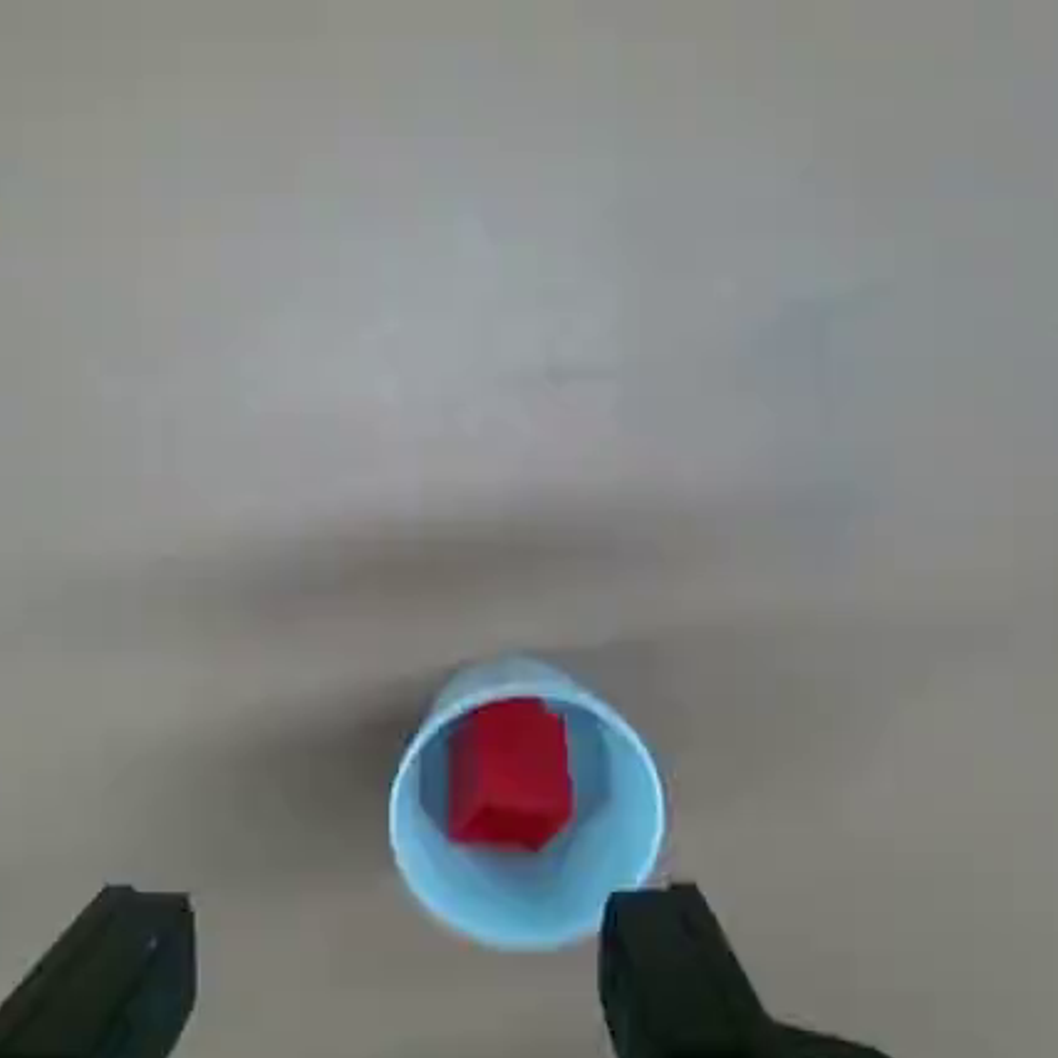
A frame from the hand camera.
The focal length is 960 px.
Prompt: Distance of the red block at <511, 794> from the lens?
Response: The depth is 29.2 cm.

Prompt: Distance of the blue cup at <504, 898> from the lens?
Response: The depth is 29.8 cm.

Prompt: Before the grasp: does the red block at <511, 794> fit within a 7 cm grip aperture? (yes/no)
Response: Yes.

